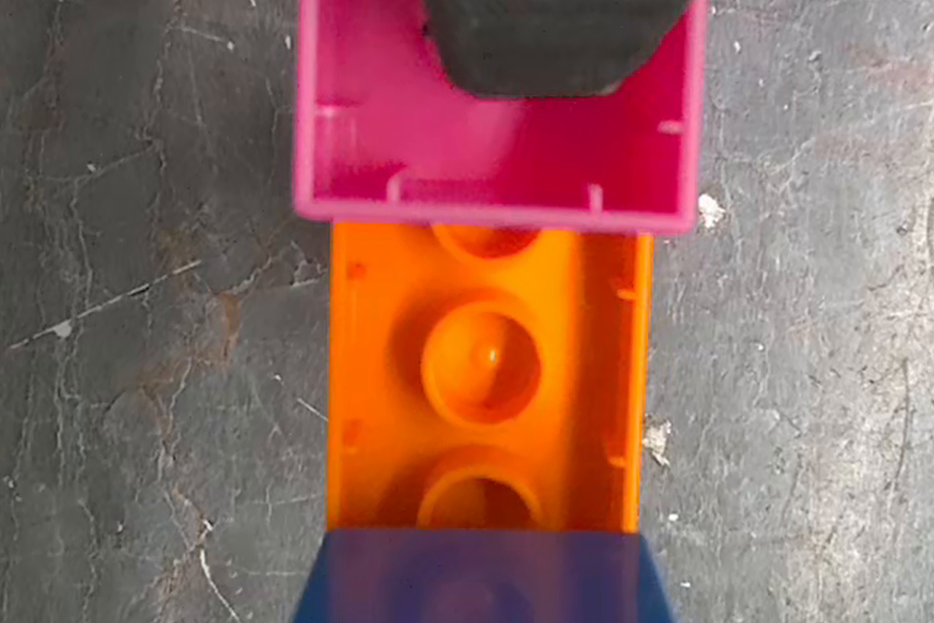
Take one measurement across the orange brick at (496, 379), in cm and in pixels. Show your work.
True size: about 3.2 cm
Edge pixels: (330, 373), (642, 385)
Apparent size = sqrt((642 - 330)^2 + (385 - 373)^2) = 312 px
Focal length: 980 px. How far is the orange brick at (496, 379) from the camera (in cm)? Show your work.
Depth = focal length * true size / apparent size = 980 * 3.2 / 312 = 10.1 cm
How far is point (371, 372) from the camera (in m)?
0.10
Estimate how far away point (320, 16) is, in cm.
8.3
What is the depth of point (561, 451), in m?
0.10
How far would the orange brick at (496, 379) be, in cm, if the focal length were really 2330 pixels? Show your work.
Depth = focal length * true size / apparent size = 2330 * 3.2 / 312 = 23.9 cm
